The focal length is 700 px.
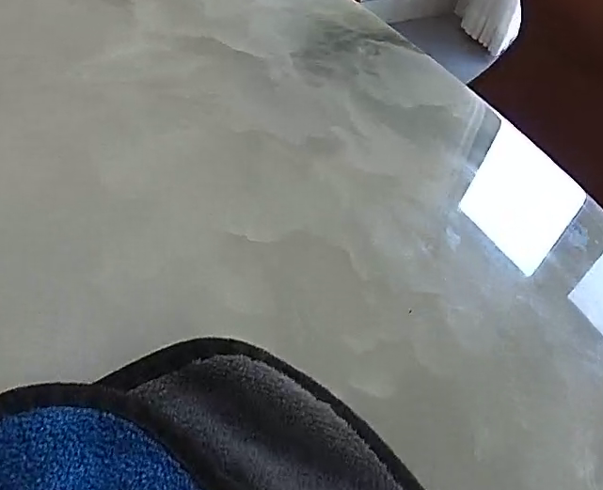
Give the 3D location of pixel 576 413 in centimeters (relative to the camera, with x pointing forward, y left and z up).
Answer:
(25.1, -10.7, -6.0)

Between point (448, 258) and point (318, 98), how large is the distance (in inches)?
4.12

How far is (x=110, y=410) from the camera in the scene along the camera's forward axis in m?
0.188

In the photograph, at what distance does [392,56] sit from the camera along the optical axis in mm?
386

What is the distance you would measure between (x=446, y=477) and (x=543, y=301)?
103 millimetres

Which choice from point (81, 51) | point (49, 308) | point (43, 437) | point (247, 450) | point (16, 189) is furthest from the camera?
point (81, 51)

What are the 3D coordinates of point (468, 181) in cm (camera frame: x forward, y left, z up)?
(32.6, -7.9, 3.1)

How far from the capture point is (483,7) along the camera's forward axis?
210.3 cm

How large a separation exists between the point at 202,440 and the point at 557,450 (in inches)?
5.14

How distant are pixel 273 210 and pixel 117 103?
0.282 feet

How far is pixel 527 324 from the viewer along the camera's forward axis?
27.3cm

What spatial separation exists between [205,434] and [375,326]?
81mm

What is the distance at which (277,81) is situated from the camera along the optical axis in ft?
1.108

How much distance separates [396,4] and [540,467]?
195.2cm

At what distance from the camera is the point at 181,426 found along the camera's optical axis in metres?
0.193

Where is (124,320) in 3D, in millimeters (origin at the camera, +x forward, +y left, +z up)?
(222, 57, -24)

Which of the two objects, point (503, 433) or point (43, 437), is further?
point (503, 433)

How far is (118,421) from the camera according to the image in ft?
0.611

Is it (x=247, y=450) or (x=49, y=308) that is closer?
(x=247, y=450)

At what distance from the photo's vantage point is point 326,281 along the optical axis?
0.257m

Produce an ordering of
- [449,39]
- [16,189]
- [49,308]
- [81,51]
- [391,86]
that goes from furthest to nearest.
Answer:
1. [449,39]
2. [391,86]
3. [81,51]
4. [16,189]
5. [49,308]

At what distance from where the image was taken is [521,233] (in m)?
0.311

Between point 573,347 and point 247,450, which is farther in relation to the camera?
point 573,347
